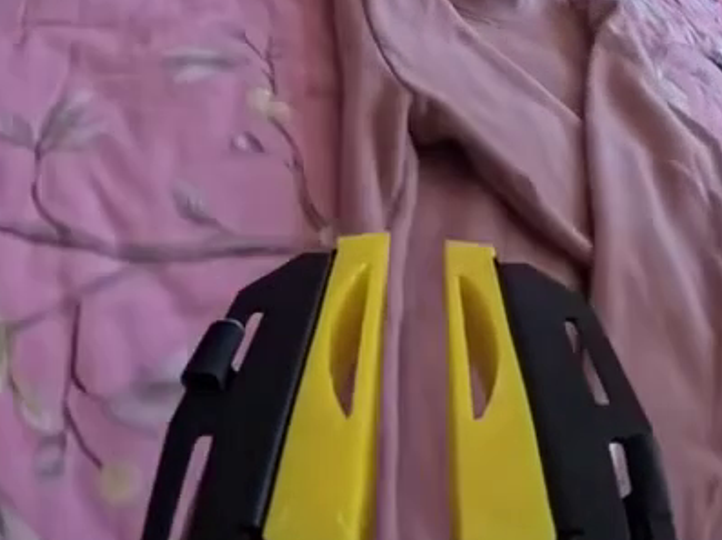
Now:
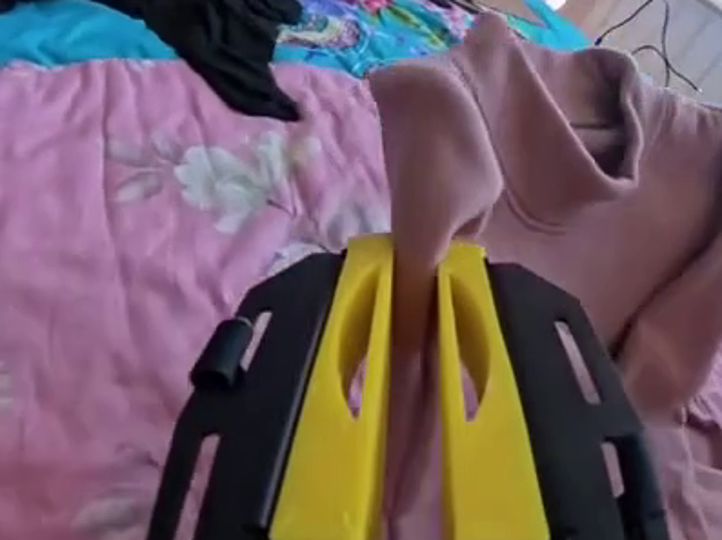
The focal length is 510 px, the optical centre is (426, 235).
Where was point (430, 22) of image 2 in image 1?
out of view
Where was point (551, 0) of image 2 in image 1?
out of view
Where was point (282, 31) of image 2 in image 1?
out of view
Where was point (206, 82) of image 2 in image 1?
out of view
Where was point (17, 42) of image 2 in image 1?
out of view
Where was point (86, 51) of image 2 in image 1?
out of view
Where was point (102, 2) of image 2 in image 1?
out of view
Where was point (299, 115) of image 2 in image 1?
out of view
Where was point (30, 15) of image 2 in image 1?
out of view
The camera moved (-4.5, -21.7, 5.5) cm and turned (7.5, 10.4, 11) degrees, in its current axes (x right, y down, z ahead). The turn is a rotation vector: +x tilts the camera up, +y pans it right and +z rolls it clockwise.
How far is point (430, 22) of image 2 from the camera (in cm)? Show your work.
Same point in image 1: out of view, so can't triangulate
Depth: about 109.1 cm
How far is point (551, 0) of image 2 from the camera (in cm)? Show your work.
Same point in image 1: out of view, so can't triangulate
Depth: about 221.9 cm
